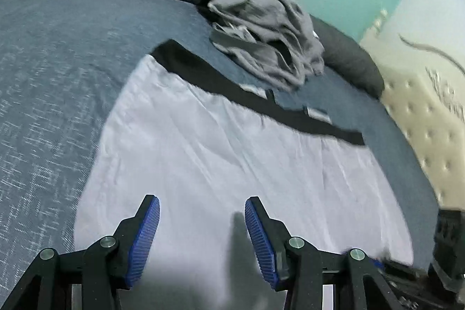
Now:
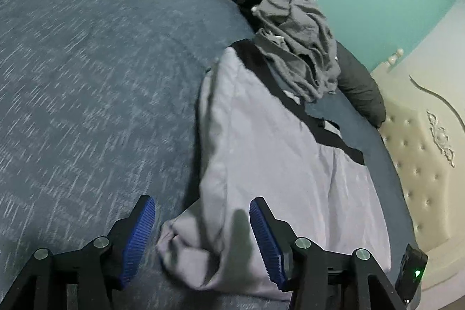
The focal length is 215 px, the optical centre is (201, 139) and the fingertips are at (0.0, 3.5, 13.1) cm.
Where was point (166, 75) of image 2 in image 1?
[77, 117]
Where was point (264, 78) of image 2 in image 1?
[204, 80]
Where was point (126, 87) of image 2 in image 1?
[29, 145]
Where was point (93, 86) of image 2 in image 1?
[0, 152]
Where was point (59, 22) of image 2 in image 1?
out of view
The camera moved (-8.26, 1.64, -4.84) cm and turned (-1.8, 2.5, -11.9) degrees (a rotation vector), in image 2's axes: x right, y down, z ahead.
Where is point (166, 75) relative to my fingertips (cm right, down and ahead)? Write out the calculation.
In image 1: (77, 117)
Lens distortion: too large to triangulate
Depth ≈ 22.4 cm
Right of the camera ≈ -3.8 cm
Down from the camera ≈ -6.8 cm
From the fingertips = (right, down, depth) − fingertips = (-3.8, -6.8, 22.4) − (0.0, 3.5, 13.1) = (-3.8, -10.3, 9.3) cm
Is that point where the fingertips would close? no
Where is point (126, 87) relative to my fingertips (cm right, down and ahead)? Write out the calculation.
In image 1: (29, 145)
Lens distortion: too large to triangulate
Depth ≈ 18.3 cm
Right of the camera ≈ -6.8 cm
Down from the camera ≈ -4.7 cm
From the fingertips = (right, down, depth) − fingertips = (-6.8, -4.7, 18.3) − (0.0, 3.5, 13.1) = (-6.8, -8.2, 5.2) cm
Is that point where the fingertips would close? no
